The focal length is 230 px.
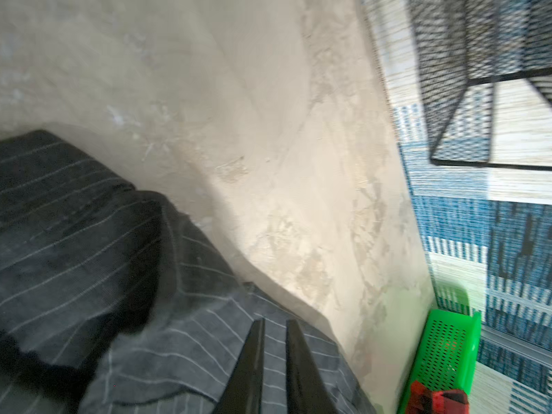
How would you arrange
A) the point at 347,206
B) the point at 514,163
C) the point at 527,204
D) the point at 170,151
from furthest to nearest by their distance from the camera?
the point at 527,204, the point at 514,163, the point at 347,206, the point at 170,151

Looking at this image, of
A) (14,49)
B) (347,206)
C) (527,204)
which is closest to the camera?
(14,49)

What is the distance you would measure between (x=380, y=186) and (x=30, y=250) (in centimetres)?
35.4

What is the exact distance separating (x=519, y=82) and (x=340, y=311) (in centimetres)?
32.2

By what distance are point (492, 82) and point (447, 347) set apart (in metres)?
0.567

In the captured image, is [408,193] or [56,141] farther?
[408,193]

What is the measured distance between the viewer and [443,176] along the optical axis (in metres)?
0.397

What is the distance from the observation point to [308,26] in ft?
0.654

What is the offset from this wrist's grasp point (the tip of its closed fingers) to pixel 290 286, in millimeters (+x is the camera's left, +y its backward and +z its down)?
(-15, -136, 25)

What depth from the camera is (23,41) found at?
95mm

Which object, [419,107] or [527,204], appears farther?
[527,204]

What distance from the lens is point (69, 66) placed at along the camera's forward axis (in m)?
0.105

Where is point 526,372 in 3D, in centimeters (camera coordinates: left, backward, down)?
(-68.1, -64.1, 41.8)

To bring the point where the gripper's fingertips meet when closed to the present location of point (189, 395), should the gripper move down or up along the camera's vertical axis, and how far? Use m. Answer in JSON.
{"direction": "down", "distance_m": 0.051}

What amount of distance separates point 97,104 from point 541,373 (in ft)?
3.438

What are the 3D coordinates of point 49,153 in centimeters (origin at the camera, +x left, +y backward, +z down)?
(9.8, -9.9, -2.2)

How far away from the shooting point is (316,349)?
0.254 meters

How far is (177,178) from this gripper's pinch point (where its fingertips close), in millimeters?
101

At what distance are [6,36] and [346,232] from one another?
0.295 m

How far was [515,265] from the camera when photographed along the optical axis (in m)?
0.469

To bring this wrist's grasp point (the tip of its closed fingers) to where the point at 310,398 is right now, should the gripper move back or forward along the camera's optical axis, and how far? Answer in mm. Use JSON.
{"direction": "back", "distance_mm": 34}

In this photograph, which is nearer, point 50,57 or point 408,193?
point 50,57

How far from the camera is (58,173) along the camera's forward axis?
3.85 inches

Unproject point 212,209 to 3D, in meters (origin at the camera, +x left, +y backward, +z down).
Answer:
(0.045, -0.163, 0.001)

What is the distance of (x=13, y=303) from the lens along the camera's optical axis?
85 millimetres

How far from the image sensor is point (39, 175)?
0.095m

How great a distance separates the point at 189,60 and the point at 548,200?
49.7 centimetres
